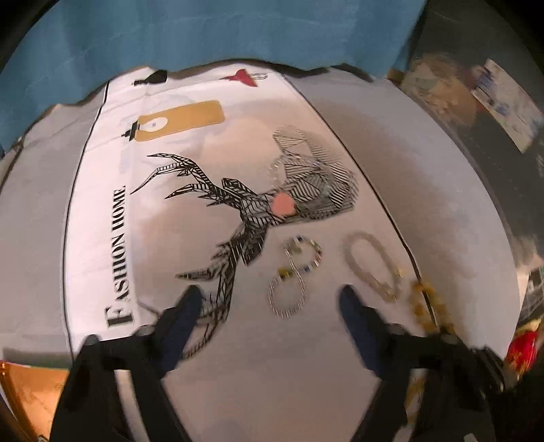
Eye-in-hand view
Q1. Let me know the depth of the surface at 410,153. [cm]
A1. approx. 24.5 cm

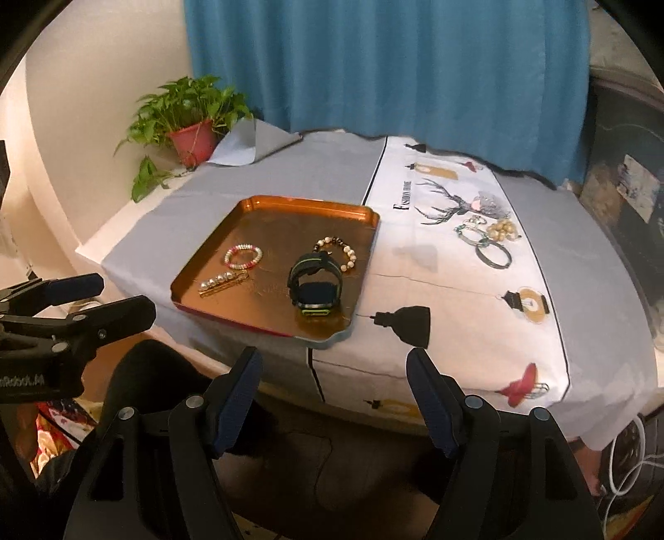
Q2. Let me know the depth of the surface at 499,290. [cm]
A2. approx. 29.1 cm

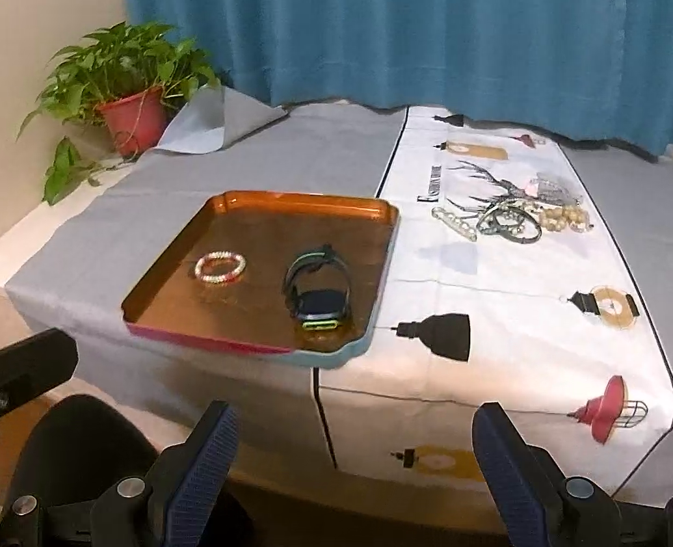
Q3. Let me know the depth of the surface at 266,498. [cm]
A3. approx. 69.8 cm

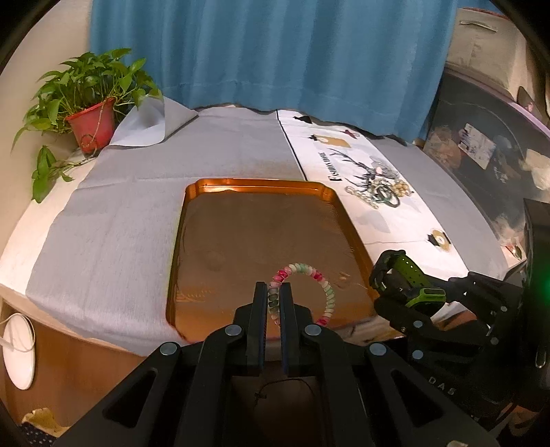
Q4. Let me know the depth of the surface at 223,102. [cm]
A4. approx. 60.9 cm

